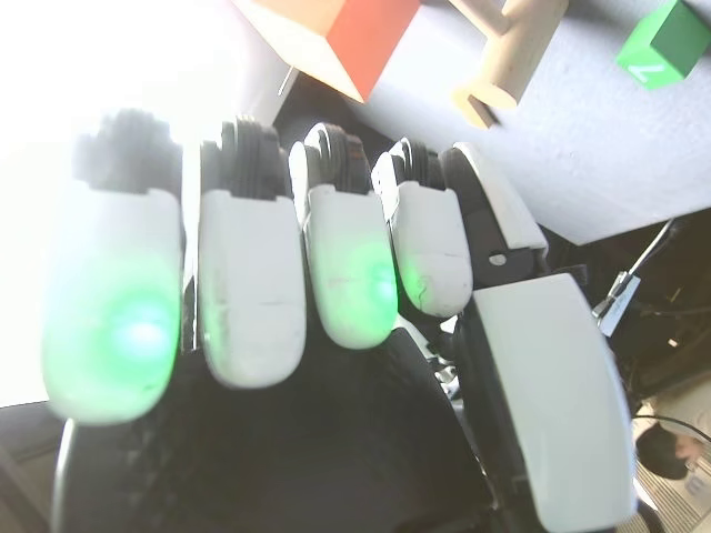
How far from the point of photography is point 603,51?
0.239 metres

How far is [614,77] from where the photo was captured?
0.841ft

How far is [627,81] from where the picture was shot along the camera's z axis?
25.3 cm

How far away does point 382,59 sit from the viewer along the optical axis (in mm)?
292

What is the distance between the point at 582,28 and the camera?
23.2cm
